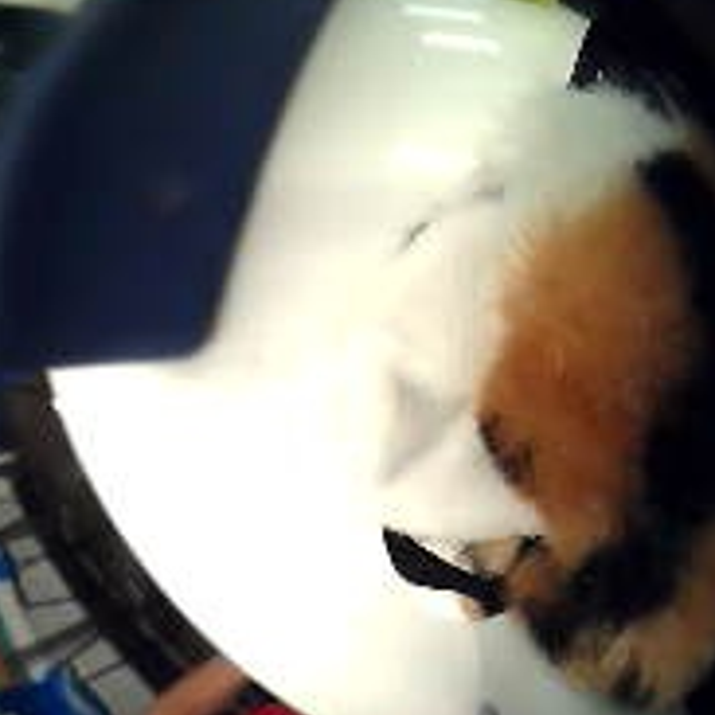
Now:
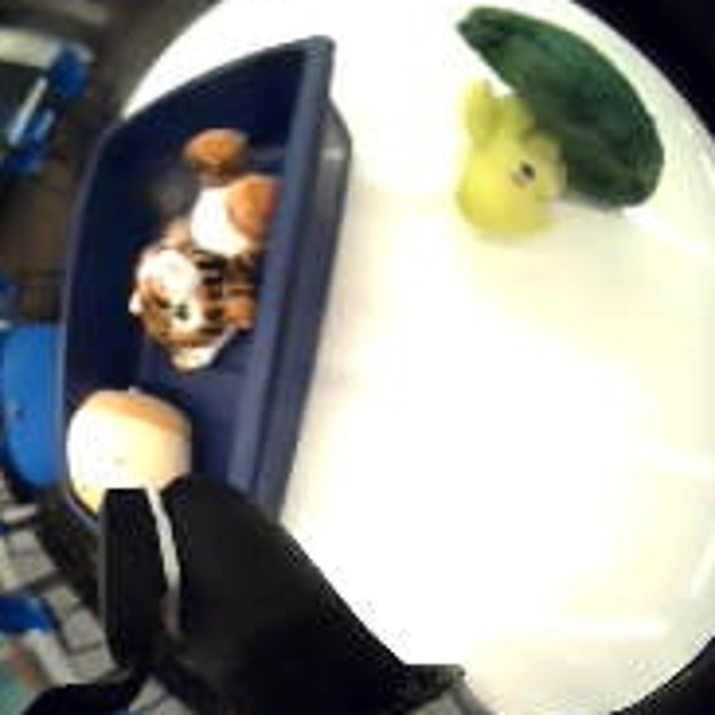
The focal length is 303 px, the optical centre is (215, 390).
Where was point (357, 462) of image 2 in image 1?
[421, 171]
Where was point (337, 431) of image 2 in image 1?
[380, 131]
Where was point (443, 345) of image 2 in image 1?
[502, 44]
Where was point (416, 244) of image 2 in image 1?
out of view
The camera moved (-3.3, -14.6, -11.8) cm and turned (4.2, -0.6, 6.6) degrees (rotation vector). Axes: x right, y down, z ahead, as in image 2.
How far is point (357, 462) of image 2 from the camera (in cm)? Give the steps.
In image 1: (421, 171)
Lens distortion: too large to triangulate
Depth by eye ~ 21.3 cm
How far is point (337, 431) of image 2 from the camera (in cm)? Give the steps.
In image 1: (380, 131)
Lens distortion: too large to triangulate
Depth by eye ~ 22.1 cm
